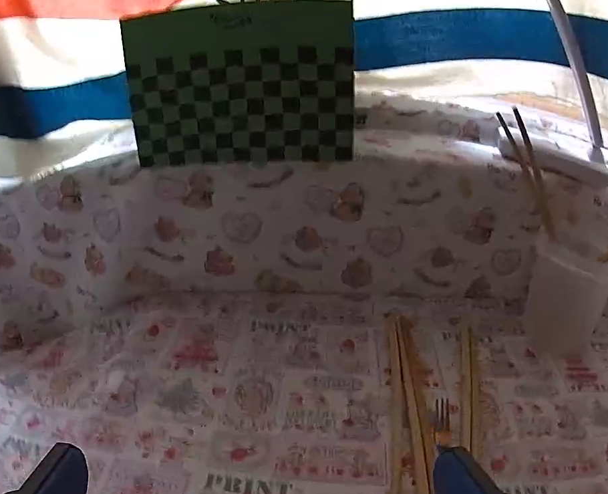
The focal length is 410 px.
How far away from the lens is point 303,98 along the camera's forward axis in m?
0.30

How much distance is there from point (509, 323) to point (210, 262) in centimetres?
30.3

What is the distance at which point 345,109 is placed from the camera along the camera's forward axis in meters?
0.30

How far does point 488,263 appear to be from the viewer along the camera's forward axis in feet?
1.27

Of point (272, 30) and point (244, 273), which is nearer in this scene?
point (272, 30)

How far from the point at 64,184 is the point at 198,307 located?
0.18 metres

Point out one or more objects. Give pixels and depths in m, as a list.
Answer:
- small fork [441,418]: 0.264 m

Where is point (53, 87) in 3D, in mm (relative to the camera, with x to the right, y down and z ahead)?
(-229, -166, 320)

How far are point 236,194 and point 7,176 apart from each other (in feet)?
0.78

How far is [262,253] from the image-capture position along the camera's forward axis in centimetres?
38.1

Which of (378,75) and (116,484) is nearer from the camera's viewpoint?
(116,484)

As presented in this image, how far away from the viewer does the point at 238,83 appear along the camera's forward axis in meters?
0.29

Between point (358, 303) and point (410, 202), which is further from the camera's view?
point (358, 303)

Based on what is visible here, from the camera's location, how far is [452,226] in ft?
1.21

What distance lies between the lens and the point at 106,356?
326 mm

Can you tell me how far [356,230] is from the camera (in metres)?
0.37

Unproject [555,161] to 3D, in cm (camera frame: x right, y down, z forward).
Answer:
(25.0, -9.6, 34.9)

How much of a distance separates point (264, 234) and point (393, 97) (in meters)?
0.21
